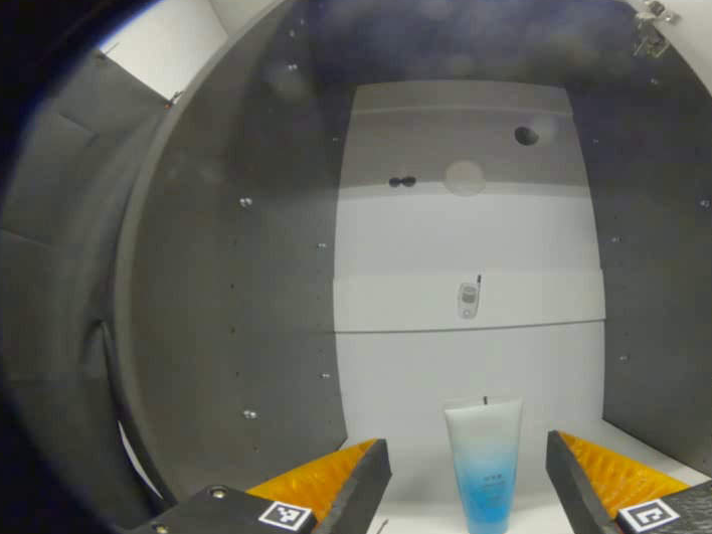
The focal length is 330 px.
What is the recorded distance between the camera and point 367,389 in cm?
21.9

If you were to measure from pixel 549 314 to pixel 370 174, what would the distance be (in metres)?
0.19

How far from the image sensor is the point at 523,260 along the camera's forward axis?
0.21 m

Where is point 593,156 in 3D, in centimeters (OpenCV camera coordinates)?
(18.1, -10.9, 19.3)

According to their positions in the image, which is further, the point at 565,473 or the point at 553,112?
the point at 553,112

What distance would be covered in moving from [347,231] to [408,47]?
184 mm

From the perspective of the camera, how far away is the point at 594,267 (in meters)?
0.20

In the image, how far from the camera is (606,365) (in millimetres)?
177

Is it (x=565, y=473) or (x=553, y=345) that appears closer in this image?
(x=565, y=473)

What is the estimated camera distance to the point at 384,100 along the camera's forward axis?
265mm

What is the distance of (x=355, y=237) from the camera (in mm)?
248

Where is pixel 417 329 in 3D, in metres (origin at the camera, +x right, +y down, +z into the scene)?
(0.042, 0.050, 0.218)

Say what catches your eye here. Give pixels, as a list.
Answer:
- open cabinet (227, 324)
- upright tube (485, 465)

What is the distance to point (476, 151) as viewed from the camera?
0.24m

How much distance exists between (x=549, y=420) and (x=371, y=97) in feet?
1.15

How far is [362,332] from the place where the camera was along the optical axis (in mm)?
227

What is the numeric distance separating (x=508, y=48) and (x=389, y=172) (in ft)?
0.53
